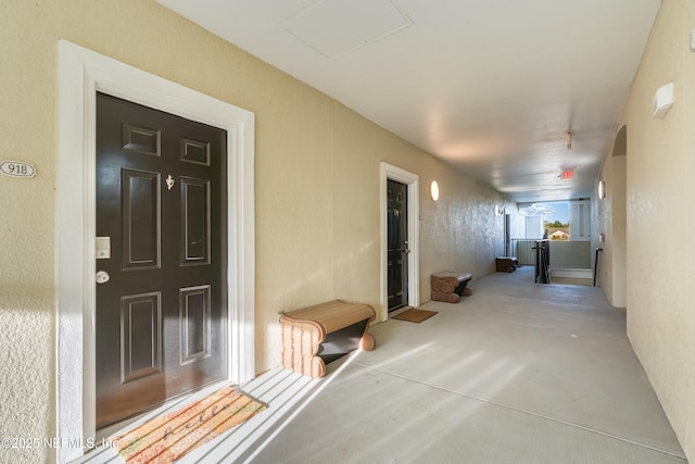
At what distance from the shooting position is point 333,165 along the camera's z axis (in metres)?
3.26

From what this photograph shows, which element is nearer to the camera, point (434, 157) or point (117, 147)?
point (117, 147)

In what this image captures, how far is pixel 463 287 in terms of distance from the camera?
18.1 feet

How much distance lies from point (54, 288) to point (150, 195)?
70 cm

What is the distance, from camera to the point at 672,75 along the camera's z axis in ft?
5.65

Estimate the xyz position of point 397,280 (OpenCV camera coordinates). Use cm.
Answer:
(78, 76, 464)

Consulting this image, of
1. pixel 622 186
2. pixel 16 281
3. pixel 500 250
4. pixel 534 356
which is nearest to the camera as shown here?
pixel 16 281

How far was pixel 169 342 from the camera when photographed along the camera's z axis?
200 cm

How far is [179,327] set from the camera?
6.70 ft

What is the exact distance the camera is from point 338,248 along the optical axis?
3316 millimetres

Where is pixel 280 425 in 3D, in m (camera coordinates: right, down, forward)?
(-0.41, 1.19, 1.83)

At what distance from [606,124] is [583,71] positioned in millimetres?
1815

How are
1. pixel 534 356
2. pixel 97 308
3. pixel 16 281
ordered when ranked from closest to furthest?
1. pixel 16 281
2. pixel 97 308
3. pixel 534 356

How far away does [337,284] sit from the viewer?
10.8ft

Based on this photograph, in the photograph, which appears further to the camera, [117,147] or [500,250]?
[500,250]

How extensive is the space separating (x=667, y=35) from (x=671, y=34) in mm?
106

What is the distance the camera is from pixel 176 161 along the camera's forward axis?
6.74ft

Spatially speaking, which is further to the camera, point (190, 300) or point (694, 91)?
point (190, 300)

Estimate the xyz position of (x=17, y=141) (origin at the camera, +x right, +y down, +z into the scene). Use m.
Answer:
(-1.58, -0.43, 1.43)

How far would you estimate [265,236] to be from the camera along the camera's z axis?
8.23 feet

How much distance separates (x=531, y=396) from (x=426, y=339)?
4.14ft

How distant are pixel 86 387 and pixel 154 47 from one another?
203cm

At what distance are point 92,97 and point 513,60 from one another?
3.01 metres
